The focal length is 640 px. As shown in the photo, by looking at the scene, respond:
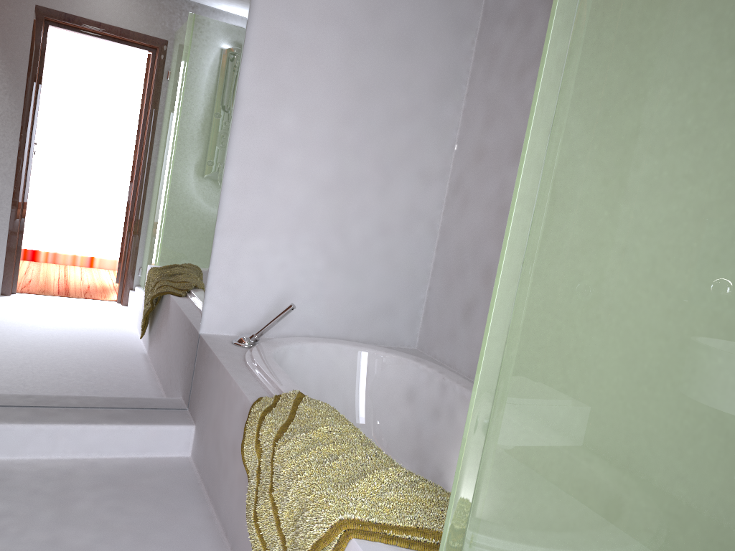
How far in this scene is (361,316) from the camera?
9.60 feet

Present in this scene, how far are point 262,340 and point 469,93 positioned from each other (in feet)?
4.79

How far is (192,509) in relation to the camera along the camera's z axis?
2.11 m

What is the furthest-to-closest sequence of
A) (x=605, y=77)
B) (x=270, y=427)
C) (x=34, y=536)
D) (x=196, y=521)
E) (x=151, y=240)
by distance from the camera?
(x=151, y=240), (x=196, y=521), (x=34, y=536), (x=270, y=427), (x=605, y=77)

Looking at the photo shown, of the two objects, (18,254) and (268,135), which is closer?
(18,254)

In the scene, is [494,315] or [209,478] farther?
[209,478]

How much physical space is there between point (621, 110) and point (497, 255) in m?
1.79

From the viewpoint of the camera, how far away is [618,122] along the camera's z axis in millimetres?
847

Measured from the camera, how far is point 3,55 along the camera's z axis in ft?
7.01

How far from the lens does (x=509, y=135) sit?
263cm

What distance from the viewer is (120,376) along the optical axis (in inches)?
98.1

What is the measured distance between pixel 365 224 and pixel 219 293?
71 centimetres

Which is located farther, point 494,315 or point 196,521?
point 196,521

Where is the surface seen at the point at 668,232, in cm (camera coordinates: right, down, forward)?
(36, -5, 76)

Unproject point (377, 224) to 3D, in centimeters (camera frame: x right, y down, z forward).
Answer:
(4, -23, 288)

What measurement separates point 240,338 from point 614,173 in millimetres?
1936

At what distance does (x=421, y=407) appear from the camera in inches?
103

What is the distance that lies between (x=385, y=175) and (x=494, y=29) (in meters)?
0.80

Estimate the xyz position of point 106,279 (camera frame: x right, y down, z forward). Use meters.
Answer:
(-0.99, 0.01, 2.41)

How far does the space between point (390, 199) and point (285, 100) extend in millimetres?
638

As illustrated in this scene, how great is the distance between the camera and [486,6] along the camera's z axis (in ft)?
9.47

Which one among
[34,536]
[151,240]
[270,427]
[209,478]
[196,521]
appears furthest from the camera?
[151,240]

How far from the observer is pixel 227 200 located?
257 centimetres
